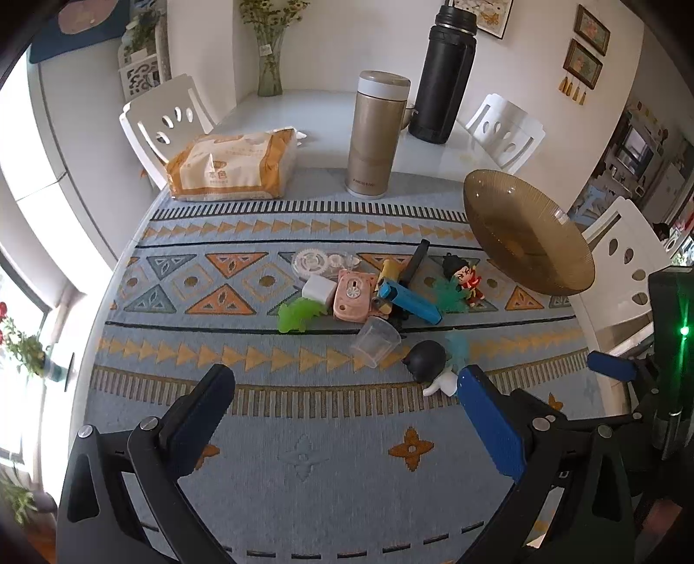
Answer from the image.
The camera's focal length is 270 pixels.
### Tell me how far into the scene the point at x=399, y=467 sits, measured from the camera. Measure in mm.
roughly 199 millimetres

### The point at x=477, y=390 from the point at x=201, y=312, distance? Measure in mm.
roughly 277 millimetres

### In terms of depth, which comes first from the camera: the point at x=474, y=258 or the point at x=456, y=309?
the point at x=456, y=309

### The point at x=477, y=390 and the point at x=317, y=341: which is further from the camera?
the point at x=317, y=341

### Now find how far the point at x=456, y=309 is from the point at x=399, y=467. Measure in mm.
roughly 186 millimetres

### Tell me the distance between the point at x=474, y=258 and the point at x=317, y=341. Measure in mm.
roughly 257 millimetres

